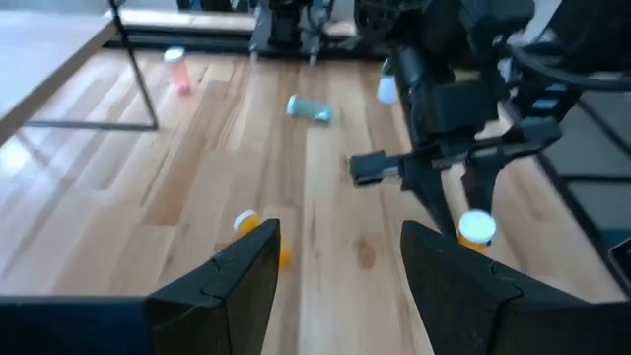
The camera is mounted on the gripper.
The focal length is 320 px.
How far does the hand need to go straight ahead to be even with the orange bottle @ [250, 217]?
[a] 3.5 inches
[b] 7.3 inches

[b] 7.3 inches

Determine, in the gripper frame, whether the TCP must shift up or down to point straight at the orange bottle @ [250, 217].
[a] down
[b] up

[a] down

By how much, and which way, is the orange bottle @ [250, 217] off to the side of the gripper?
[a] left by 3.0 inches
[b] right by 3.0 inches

[a] left by 3.0 inches

